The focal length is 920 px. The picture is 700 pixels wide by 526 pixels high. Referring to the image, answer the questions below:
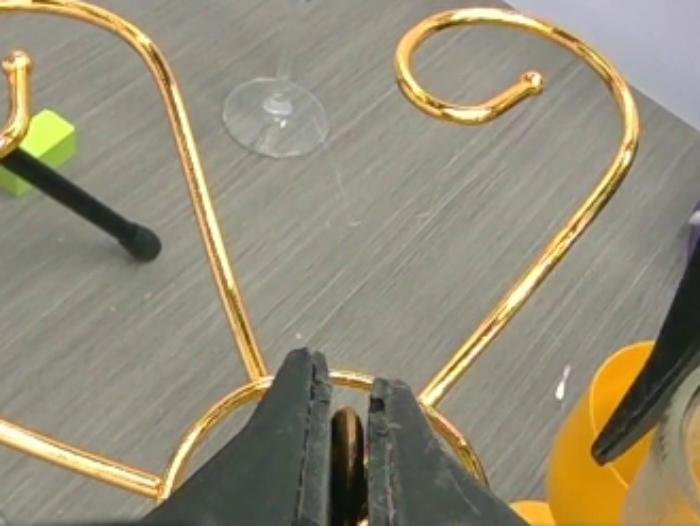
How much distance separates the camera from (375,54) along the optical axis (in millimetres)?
706

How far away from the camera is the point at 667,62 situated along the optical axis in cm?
76.5

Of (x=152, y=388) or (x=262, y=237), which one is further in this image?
(x=262, y=237)

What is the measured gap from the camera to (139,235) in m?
0.54

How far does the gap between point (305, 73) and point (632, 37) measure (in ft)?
0.96

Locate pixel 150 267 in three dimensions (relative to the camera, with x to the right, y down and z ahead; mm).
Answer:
(-120, 3, 556)

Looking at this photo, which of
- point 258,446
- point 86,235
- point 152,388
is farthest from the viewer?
point 86,235

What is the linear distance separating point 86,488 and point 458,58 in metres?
0.43

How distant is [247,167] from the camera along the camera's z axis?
0.62 meters

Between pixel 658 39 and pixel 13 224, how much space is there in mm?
528

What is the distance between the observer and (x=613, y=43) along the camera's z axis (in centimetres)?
78.7

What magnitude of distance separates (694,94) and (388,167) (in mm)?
300

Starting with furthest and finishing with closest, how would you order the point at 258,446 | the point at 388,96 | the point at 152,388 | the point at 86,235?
the point at 388,96, the point at 86,235, the point at 152,388, the point at 258,446

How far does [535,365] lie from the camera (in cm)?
56.9

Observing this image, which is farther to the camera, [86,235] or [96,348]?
[86,235]

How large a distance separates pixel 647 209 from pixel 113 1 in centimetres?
42.1

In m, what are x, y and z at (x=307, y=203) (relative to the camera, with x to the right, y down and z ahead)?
(-0.027, -0.039, 0.608)

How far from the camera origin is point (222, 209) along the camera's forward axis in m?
0.59

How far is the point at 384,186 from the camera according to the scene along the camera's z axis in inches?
24.83

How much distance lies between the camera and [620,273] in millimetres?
626

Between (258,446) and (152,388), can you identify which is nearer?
(258,446)

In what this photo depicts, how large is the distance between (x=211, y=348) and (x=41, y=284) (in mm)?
105

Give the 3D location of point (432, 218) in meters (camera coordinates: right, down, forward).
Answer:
(0.057, -0.030, 0.622)
